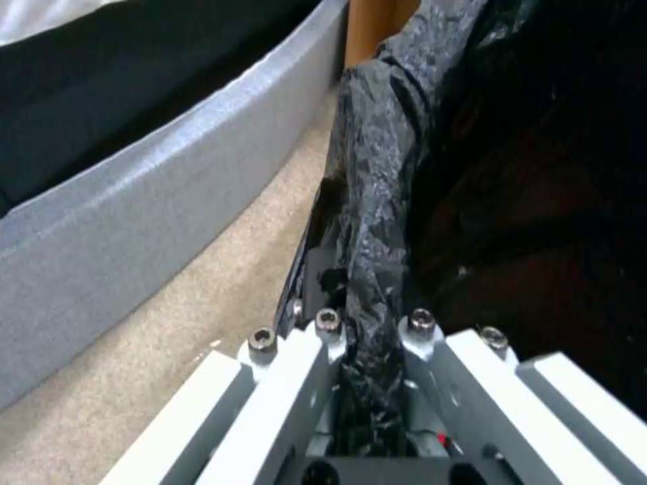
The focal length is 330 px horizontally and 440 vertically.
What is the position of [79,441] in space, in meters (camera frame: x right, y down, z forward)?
(-0.314, 0.194, 0.417)

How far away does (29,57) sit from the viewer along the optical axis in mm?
324

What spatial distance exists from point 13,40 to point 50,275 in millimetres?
202

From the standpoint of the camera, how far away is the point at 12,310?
0.381m

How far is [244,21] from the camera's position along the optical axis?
0.545 meters

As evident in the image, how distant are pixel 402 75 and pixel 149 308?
20.22 inches

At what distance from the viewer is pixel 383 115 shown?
0.131m

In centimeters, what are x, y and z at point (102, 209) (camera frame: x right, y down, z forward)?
(-28.2, -3.1, 41.4)

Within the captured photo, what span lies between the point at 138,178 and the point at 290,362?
435mm

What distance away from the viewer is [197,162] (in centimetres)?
50.0

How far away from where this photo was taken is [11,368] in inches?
16.05

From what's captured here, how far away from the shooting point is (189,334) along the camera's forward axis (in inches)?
19.92

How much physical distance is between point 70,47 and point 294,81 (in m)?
0.380

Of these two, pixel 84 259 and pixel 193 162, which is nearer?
pixel 84 259

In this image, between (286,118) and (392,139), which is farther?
(286,118)

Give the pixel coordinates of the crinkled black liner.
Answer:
[377, 203]

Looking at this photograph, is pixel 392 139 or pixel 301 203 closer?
pixel 392 139

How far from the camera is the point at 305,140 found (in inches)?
30.57
